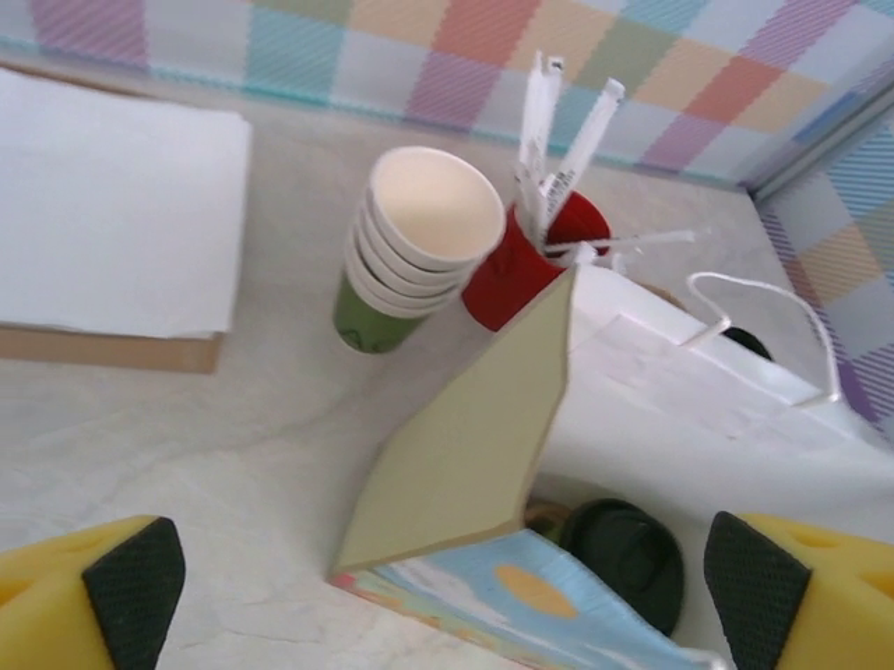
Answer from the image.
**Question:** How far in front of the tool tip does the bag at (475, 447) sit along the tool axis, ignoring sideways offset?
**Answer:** Something like 0.114 m.

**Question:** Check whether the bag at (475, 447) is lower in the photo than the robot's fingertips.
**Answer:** No.

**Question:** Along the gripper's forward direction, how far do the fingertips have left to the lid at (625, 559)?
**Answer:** Something like 0.168 m.

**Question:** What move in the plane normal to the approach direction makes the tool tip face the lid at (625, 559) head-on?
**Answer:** Move 0.111 m right and 0.192 m down to align with the lid at (625, 559).

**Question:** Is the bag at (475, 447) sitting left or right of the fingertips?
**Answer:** Should be right.

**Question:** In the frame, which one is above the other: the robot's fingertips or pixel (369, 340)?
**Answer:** In the frame, pixel (369, 340) is above the robot's fingertips.

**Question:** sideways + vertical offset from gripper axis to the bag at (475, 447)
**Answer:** The in-plane displacement from the gripper axis to the bag at (475, 447) amounts to 0.014 m right and 0.067 m down.

